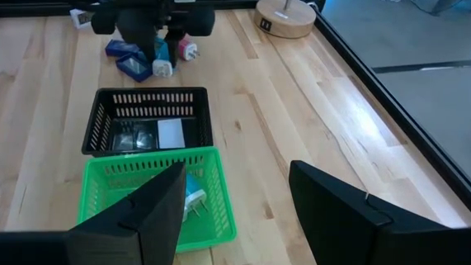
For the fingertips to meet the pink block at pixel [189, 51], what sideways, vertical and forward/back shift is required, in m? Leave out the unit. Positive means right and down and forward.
-0.068, -0.016, +0.432
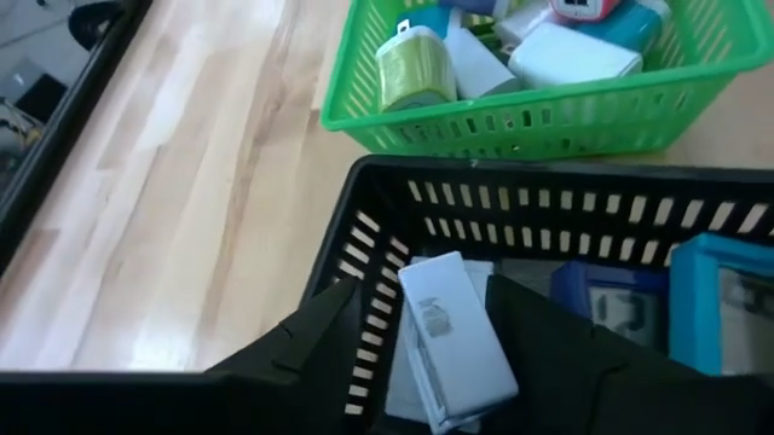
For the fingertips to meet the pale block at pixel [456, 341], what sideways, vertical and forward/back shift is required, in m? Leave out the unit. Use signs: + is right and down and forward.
+0.008, +0.012, -0.008
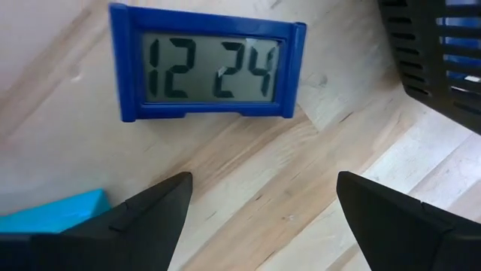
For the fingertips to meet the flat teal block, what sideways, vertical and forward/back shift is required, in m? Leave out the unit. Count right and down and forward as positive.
-0.081, +0.001, -0.023
